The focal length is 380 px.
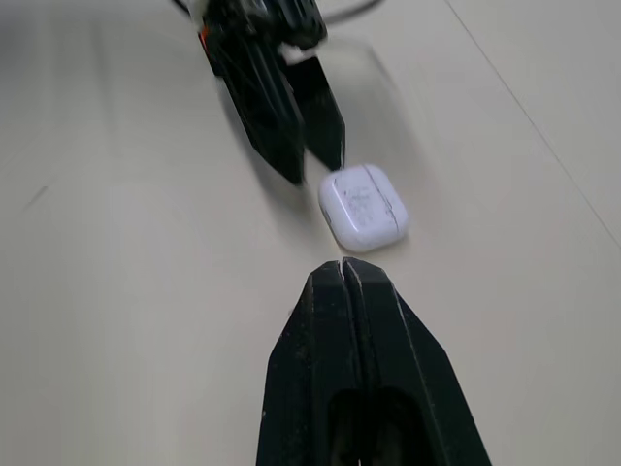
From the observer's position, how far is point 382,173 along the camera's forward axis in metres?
0.230

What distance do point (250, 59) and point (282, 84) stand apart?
19 mm

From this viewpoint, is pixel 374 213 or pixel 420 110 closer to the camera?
pixel 374 213

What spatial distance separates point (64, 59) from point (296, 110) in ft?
0.576

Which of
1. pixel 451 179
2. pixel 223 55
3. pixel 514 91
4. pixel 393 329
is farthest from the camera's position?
pixel 514 91

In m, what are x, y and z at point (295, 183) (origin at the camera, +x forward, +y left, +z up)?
(0.204, 0.009, 0.028)

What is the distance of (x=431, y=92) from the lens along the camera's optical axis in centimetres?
28.5

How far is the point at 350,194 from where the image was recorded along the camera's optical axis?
217 millimetres

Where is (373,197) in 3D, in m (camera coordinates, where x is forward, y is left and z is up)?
(0.219, -0.035, 0.021)

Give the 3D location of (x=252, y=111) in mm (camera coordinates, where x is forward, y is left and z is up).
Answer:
(196, 31, 64)

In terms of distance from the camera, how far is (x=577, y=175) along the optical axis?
276 mm

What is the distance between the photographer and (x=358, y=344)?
0.217 ft

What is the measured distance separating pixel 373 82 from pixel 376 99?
0.68 inches

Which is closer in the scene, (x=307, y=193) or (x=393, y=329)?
(x=393, y=329)

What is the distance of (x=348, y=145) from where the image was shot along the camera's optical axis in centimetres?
24.9

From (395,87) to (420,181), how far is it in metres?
0.083

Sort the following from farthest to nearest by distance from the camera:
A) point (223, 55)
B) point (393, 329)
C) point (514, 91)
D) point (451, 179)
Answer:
point (514, 91) > point (451, 179) > point (223, 55) > point (393, 329)

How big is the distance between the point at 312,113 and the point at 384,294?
190 mm

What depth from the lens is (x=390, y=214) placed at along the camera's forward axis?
8.54 inches

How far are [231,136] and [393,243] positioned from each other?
4.71 inches

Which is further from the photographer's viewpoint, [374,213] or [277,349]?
[374,213]

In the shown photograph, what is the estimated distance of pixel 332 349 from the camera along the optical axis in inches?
2.51

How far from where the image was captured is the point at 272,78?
181 mm
